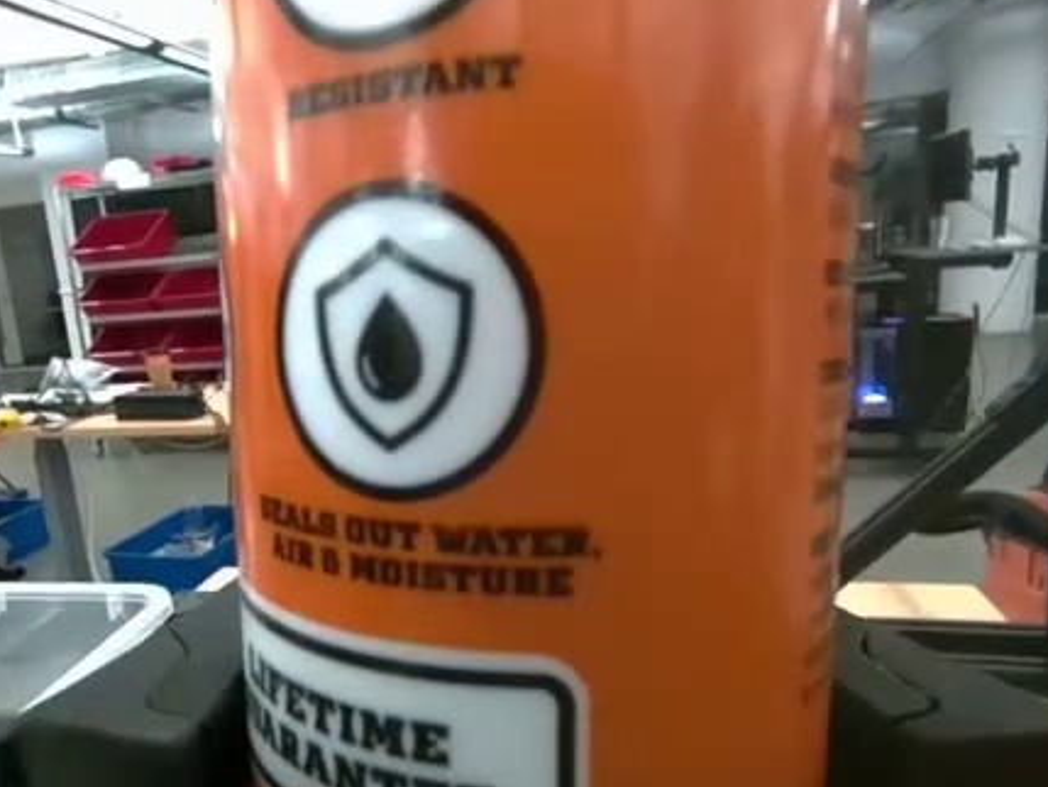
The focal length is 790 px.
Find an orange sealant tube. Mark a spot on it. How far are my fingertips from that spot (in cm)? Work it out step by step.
Where the fingertips would meet: pixel (497, 570), depth ~ 11.0 cm
Orange sealant tube: pixel (541, 167), depth ~ 5.0 cm
Forward = object depth - fingertip depth = 5.0 - 11.0 = -6.0 cm
Right of the fingertips ~ -0.3 cm
Down from the fingertips ~ -3.6 cm
Distance = sqrt(forward**2 + right**2 + down**2) = sqrt((-6.0)**2 + (-0.3)**2 + (-3.6)**2) = 7.0 cm
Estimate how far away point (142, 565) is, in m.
2.640
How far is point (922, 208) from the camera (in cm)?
379.8
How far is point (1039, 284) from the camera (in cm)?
374.6
